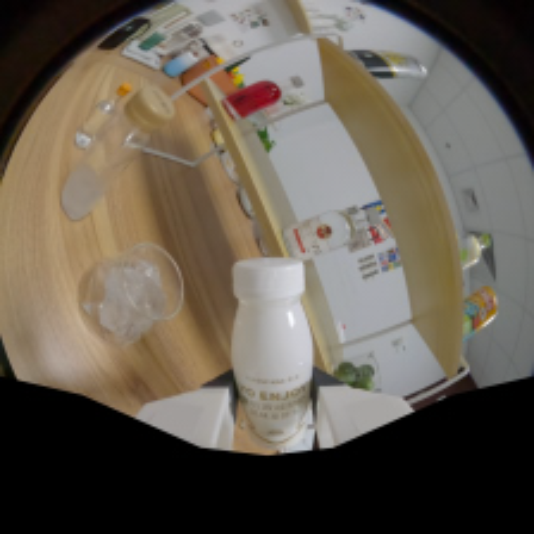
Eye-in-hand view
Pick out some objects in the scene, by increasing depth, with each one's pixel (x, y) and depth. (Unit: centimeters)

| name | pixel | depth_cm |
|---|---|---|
| glass of ice | [122, 296] | 11.9 |
| red bottle | [256, 96] | 17.3 |
| wooden shelf | [392, 151] | 18.3 |
| green limes | [365, 382] | 18.9 |
| green limes | [365, 370] | 19.5 |
| wooden shelf | [258, 177] | 19.8 |
| green limes | [346, 373] | 20.4 |

